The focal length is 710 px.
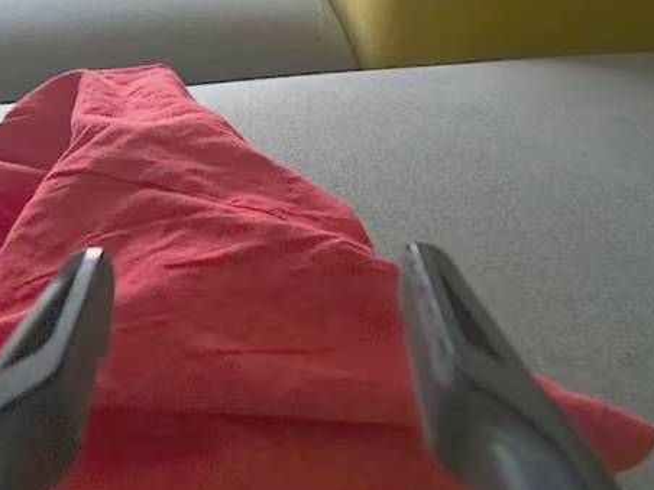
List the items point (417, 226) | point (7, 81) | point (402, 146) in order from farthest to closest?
point (7, 81) > point (402, 146) > point (417, 226)

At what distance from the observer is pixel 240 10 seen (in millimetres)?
640

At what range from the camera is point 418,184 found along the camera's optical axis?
343 mm

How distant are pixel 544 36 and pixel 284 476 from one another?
47.5 cm

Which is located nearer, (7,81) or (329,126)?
(329,126)

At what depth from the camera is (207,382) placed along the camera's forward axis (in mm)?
173

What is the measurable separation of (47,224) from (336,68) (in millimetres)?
440

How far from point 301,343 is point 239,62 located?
480 millimetres

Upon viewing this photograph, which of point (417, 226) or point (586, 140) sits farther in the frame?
point (586, 140)

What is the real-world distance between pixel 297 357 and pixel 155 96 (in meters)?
0.160

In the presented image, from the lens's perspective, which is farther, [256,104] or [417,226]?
[256,104]

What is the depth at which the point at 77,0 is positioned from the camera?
646 millimetres

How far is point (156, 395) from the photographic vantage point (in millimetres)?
174

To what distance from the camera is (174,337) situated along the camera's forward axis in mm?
178

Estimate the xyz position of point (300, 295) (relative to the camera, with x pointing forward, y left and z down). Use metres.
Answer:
(0.185, 0.007, 0.013)

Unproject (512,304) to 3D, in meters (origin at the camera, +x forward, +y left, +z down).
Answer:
(0.275, -0.067, 0.021)

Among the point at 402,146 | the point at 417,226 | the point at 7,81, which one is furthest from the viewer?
the point at 7,81

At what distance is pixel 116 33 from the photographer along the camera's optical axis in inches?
24.16

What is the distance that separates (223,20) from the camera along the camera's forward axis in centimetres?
62.8

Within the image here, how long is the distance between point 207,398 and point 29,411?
98mm

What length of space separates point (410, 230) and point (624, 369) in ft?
0.323

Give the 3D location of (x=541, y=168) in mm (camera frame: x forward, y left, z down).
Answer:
(355, -102, -37)

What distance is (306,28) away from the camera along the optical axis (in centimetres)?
63.6
